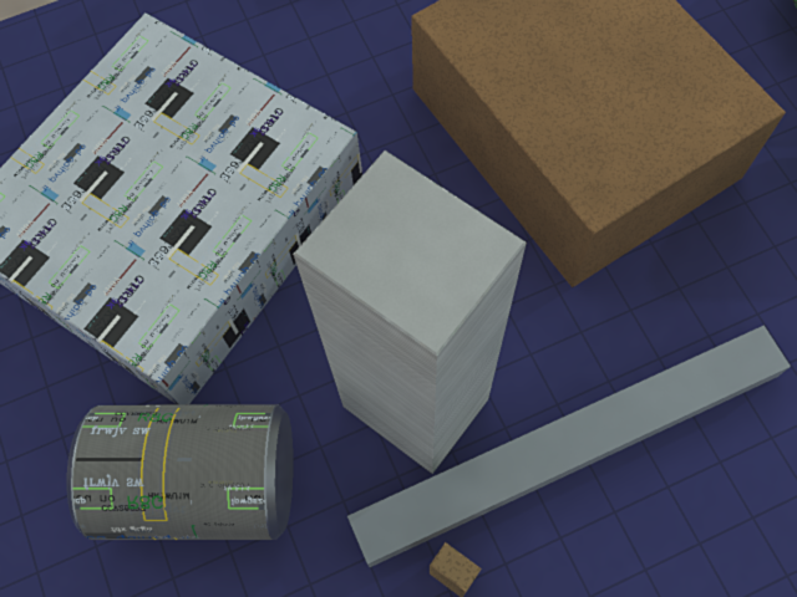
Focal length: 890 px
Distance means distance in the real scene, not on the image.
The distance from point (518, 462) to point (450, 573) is 8.4 centimetres.
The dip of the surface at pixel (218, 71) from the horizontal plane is 0 deg.
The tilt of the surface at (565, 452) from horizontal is 0 deg.
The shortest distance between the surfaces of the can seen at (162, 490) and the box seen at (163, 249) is 0.8 centimetres.
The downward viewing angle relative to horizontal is 68 deg.
